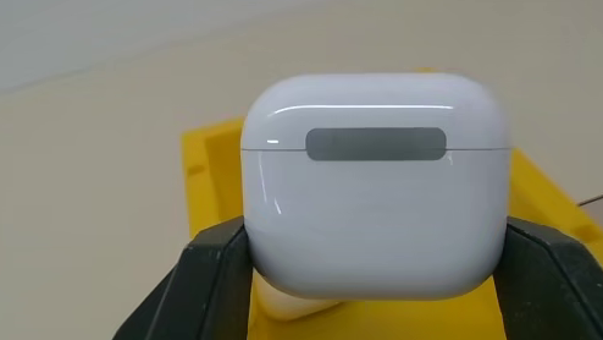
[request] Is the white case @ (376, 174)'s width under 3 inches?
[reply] Yes.
